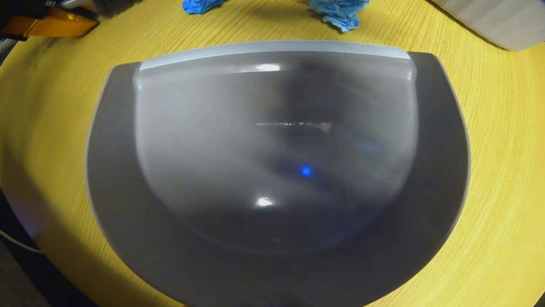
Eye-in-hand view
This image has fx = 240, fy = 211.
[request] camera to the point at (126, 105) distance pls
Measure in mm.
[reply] Looks like 143 mm.
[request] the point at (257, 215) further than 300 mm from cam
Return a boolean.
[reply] false
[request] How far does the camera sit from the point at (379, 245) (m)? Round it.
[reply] Looks like 0.12 m.
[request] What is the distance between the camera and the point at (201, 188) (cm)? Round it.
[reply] Approximately 15 cm.
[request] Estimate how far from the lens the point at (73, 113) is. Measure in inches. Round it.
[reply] Depth: 7 in.
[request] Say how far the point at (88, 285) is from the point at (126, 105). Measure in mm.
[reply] I get 205 mm.
